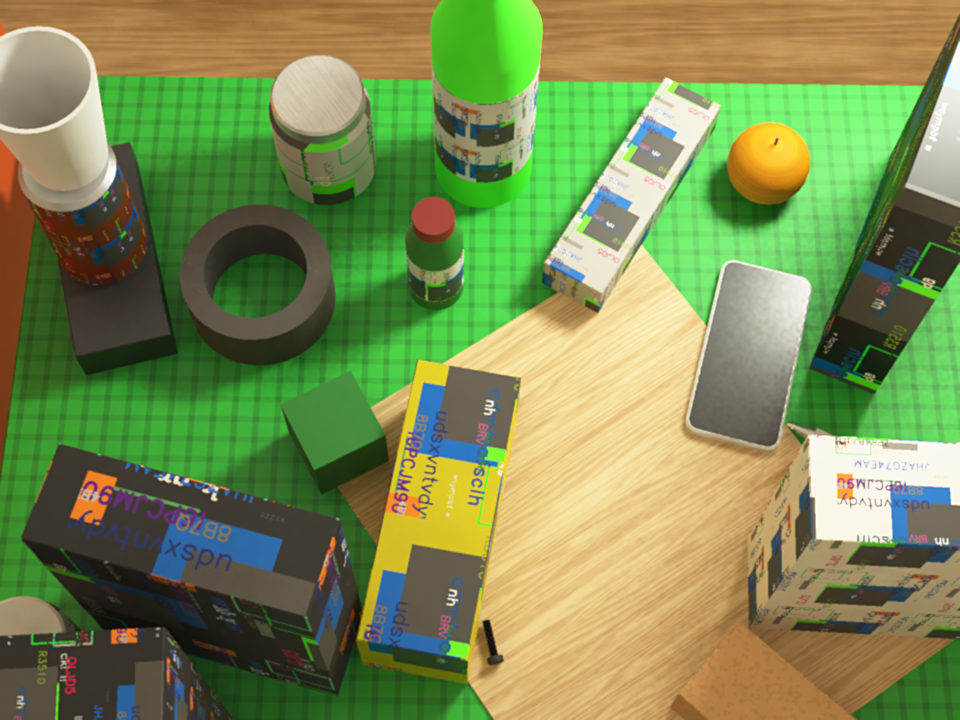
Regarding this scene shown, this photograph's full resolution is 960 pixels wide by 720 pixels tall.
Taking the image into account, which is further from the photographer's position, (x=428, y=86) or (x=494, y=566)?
(x=428, y=86)

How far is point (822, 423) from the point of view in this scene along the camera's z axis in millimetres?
1158

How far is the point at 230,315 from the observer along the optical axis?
1135 mm

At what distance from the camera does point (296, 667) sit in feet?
3.336

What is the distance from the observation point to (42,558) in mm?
919

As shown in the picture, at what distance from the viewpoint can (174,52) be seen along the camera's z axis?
219.0 cm

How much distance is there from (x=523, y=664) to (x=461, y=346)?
0.244 m

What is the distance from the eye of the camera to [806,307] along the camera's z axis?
1184 mm

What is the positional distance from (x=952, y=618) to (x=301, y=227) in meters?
0.535

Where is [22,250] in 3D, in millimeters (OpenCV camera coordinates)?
(-375, -90, 1288)

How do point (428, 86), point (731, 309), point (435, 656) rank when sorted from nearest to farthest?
1. point (435, 656)
2. point (731, 309)
3. point (428, 86)

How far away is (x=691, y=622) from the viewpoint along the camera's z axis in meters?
1.097

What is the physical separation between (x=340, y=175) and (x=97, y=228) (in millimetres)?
195

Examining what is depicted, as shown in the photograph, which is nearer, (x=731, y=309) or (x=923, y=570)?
(x=923, y=570)

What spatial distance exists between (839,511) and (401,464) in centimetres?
30.4

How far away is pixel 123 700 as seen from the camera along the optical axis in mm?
787

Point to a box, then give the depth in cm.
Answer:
[440, 522], 104.5 cm

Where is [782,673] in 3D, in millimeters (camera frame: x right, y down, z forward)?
(200, 207, 1036)
